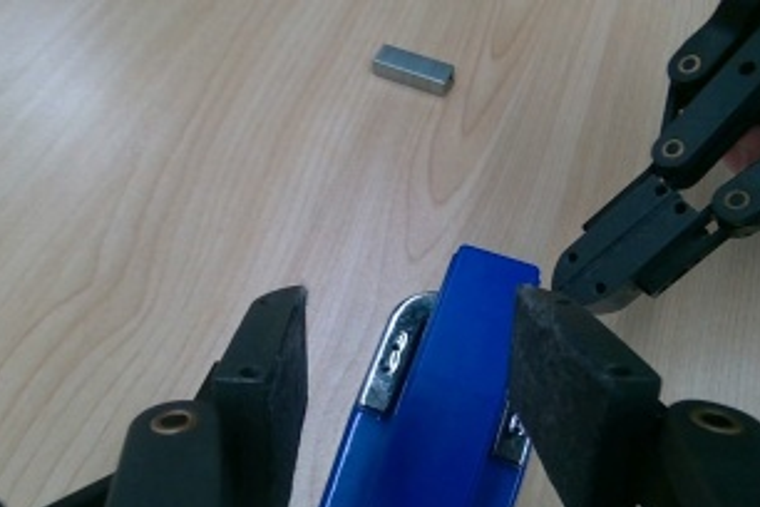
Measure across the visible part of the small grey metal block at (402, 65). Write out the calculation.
Physical span ≈ 3.5 cm
Edges: (376, 57), (449, 82)
Span in pixels = √((449 - 376)² + (82 - 57)²) = 77 px
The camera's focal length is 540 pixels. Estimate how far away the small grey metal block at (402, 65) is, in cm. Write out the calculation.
Distance from the camera = focal length × physical span / span in pixels = 540 × 3.5 / 77 = 24.5 cm
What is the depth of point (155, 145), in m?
0.240
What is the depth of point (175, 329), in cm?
20.2
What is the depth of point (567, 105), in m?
0.235
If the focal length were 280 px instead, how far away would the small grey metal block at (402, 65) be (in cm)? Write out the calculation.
Distance from the camera = focal length × physical span / span in pixels = 280 × 3.5 / 77 = 12.7 cm
